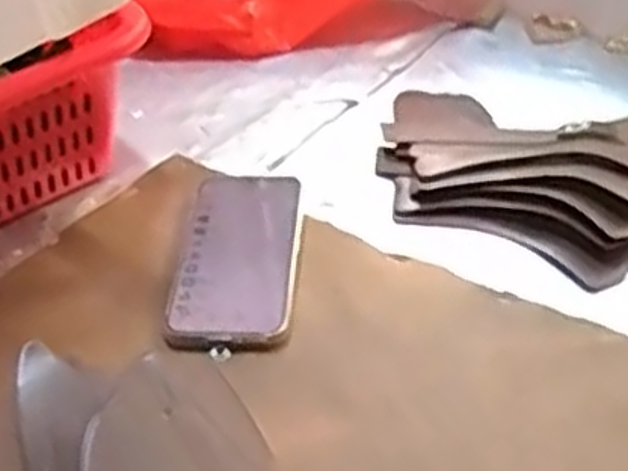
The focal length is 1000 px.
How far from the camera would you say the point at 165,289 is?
62.3 cm

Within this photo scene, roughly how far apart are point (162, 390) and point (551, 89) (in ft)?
1.443

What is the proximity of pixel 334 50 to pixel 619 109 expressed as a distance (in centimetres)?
24.5

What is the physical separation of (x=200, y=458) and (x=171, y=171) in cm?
29.4

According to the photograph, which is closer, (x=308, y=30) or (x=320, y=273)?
(x=320, y=273)

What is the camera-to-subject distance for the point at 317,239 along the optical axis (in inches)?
25.97

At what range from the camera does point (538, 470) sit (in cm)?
50.8

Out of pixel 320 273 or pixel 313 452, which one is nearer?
pixel 313 452

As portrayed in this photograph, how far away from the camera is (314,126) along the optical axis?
77.7 cm

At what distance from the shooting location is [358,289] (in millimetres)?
623

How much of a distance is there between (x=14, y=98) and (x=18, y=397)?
7.50 inches

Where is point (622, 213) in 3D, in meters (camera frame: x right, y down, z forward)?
(0.192, -0.013, 0.645)

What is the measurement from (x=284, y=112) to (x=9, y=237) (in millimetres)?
240

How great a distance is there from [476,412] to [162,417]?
0.171m

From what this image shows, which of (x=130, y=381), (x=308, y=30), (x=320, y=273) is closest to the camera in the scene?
(x=130, y=381)

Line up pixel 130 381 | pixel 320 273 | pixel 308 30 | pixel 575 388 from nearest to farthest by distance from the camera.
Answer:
pixel 130 381, pixel 575 388, pixel 320 273, pixel 308 30

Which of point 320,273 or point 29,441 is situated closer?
point 29,441

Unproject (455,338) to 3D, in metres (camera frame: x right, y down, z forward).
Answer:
(0.082, 0.061, 0.591)

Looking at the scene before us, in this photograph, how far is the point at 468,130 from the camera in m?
0.739

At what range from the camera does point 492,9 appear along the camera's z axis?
89.6 cm

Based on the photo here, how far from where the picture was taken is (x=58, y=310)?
23.91 inches

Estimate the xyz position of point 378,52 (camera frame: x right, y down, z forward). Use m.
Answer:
(0.054, -0.157, 0.873)

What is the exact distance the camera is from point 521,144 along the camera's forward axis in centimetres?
70.9
